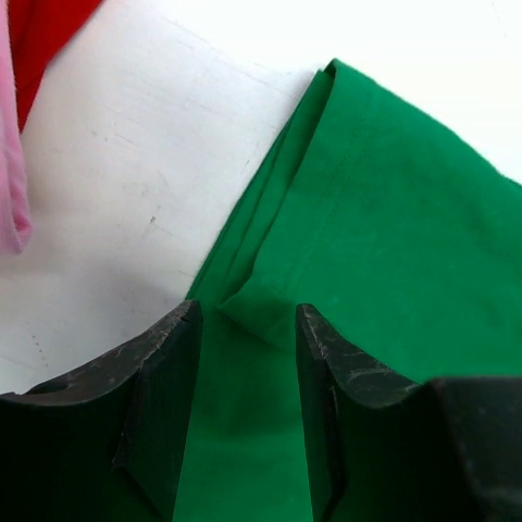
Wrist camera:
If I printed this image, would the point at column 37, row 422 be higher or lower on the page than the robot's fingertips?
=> Lower
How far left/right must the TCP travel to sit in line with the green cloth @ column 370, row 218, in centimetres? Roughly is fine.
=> 5 to the right
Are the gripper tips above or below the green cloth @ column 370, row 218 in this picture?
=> Below
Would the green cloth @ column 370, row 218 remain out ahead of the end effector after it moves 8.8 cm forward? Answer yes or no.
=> No
